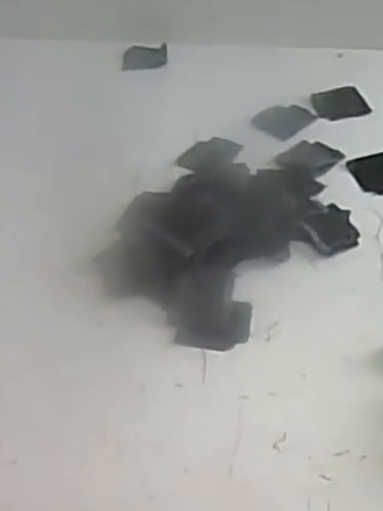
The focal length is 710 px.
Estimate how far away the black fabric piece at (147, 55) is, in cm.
84.7
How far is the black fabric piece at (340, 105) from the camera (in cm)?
76.6
